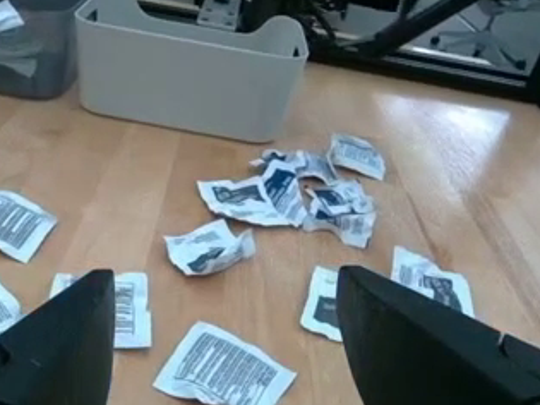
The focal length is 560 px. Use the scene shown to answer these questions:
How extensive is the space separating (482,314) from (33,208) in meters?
0.28

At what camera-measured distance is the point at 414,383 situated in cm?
8.4

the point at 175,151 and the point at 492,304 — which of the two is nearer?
the point at 492,304

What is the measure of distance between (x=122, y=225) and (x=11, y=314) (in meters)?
0.10

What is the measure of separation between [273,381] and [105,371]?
0.614ft

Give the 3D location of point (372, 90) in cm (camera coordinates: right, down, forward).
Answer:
(11.5, -13.0, 67.0)

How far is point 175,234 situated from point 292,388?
0.409 ft

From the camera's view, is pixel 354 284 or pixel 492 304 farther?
pixel 492 304

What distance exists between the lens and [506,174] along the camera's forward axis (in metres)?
0.55

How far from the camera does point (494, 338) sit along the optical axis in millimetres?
80

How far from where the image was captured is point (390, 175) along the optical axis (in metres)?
0.49

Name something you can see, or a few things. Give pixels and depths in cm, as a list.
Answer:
- packets [216,246]: 34.3 cm

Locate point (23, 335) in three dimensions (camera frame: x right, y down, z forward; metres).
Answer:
(-0.034, 0.018, 0.072)

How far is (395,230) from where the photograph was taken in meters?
0.42

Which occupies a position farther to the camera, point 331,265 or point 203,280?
point 331,265

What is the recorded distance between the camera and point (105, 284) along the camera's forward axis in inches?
3.74

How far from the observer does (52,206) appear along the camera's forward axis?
0.34 meters

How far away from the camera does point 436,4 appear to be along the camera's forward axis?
69.6cm
